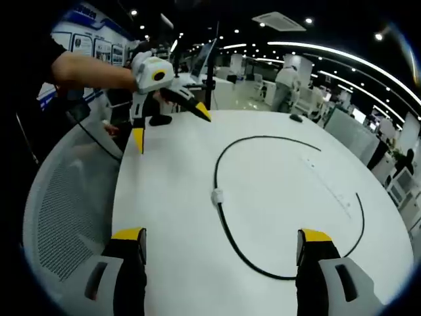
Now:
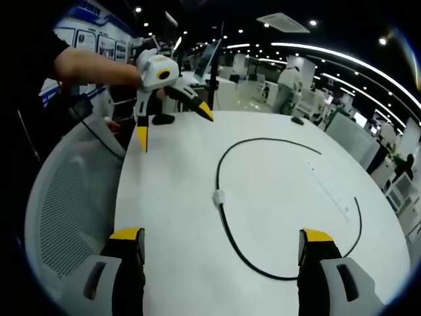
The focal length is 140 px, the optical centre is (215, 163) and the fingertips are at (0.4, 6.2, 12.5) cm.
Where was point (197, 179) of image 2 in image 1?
[195, 178]
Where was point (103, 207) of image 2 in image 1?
[101, 209]
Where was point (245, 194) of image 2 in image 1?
[245, 191]
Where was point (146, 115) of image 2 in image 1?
[142, 117]
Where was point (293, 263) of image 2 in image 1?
[293, 262]
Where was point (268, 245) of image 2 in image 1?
[270, 243]
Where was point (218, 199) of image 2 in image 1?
[216, 198]
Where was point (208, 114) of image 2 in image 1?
[205, 114]
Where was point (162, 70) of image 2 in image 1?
[156, 71]
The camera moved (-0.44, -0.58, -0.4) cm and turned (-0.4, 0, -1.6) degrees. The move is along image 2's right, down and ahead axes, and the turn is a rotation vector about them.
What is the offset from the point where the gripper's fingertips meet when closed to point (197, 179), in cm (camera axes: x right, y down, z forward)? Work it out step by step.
Match in image 1: (195, 178)
Lens distortion: small
Corrected for the turn = (195, 178) rotated by (0.4, 0, 1.6) degrees = (195, 176)
Shift in y = 176 − 179 = -3 px, too small to triangulate
Depth by eye ≈ 33.5 cm
Right of the camera = (x − centre x) × depth ÷ focal length = (197 − 215) × 33.5 ÷ 140 = -4.3 cm
Down from the camera = (y − centre y) × depth ÷ focal length = (179 − 163) × 33.5 ÷ 140 = 3.8 cm
From the fingertips = (right, down, depth) − fingertips = (-4.3, 3.8, 33.5) − (0.4, 6.2, 12.5) = (-4.7, -2.4, 21.0) cm
Between the fingers? no
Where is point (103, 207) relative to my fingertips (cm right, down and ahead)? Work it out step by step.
Match in image 1: (101, 209)
Lens distortion: too large to triangulate
Depth by eye ≈ 22.1 cm
Right of the camera ≈ -24.5 cm
Down from the camera ≈ 9.6 cm
From the fingertips = (right, down, depth) − fingertips = (-24.5, 9.6, 22.1) − (0.4, 6.2, 12.5) = (-24.9, 3.4, 9.6) cm
Between the fingers? no
